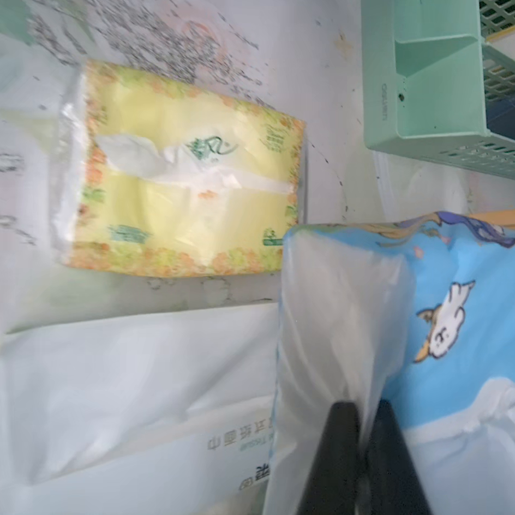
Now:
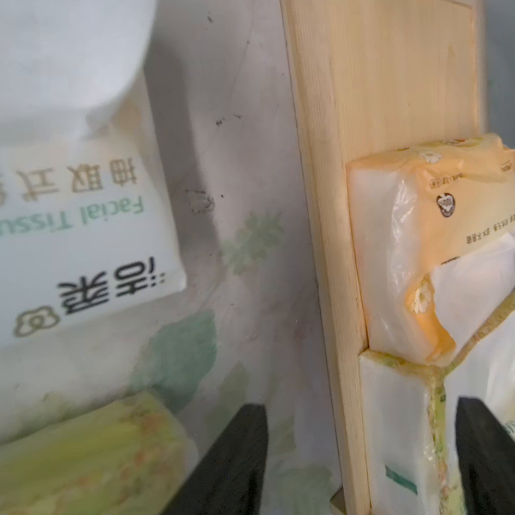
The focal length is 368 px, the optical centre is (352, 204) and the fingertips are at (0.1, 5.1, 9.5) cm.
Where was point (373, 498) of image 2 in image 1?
out of view
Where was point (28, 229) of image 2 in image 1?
[254, 444]
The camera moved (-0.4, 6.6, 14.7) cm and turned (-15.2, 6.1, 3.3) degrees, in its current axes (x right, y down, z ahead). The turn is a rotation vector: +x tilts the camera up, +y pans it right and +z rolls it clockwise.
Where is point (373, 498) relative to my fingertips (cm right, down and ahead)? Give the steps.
In image 1: out of view, so can't triangulate
Depth ≈ 20.4 cm
Right of the camera ≈ 1.1 cm
Down from the camera ≈ 15.2 cm
Offset = (right, down, depth) − fingertips = (1.1, 15.2, 20.4) − (0.1, 5.1, 9.5) = (1.0, 10.1, 10.9) cm
Would the fingertips close on that exact spot? no
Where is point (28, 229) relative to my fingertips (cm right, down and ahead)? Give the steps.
In image 1: (254, 444)
Lens distortion: small
With the camera's turn undone = (254, 444) rotated by (15.2, -6.1, -3.3) degrees = (236, 333)
Disparity in x = 236 − 28 = 208 px
Pixels from centre = 236 − 352 = -116 px
Depth = (focal length × move right − pixels from centre × move ahead) / disparity = (368 × (-0.4) − (-116) × 14.7) / 208 = (-147.2 − (-1705.2)) / 208 = 1558 / 208 = 7.5 cm
Right of the camera = (x − centre x) × depth / focal length = (28 − 352) × 7.5 / 368 = -6.6 cm
Down from the camera = (y − centre y) × depth / focal length = (229 − 204) × 7.5 / 368 = 0.5 cm
Offset = (right, down, depth) − fingertips = (-6.6, 0.5, 7.5) − (0.1, 5.1, 9.5) = (-6.7, -4.6, -2.0) cm
Would the fingertips close on that exact spot? no
